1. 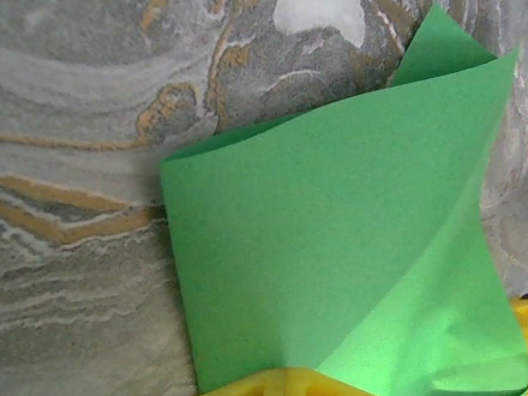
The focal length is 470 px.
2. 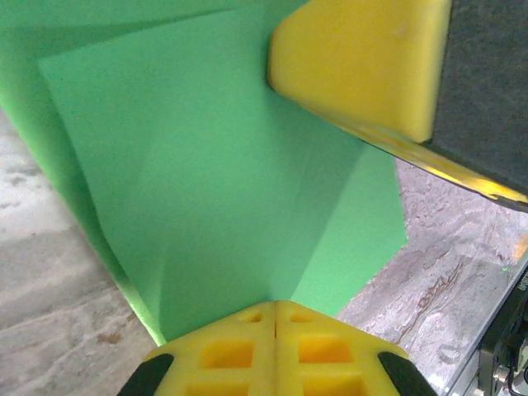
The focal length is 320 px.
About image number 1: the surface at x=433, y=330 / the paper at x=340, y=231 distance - 2.2 in
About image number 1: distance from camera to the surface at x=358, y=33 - 3.3 in
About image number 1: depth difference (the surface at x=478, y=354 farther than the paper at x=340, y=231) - 1.8 in
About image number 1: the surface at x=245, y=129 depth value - 2.8 in
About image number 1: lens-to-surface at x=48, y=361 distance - 2.4 in
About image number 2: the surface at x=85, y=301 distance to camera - 2.4 in
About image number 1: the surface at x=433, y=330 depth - 4.8 in
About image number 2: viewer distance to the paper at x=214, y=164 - 2.9 in
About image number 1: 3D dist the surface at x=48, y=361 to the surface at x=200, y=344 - 0.9 in
